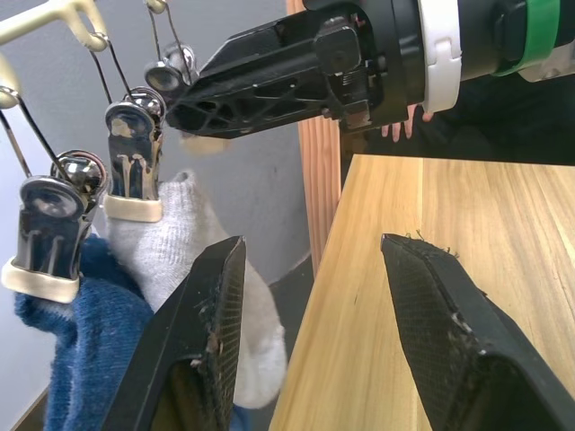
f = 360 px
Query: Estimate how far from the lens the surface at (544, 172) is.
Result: Close to 41 centimeters.
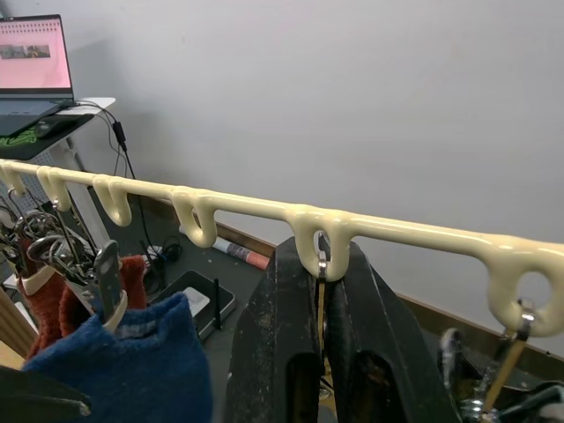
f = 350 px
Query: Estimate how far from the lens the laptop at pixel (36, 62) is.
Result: Close to 96 centimeters.
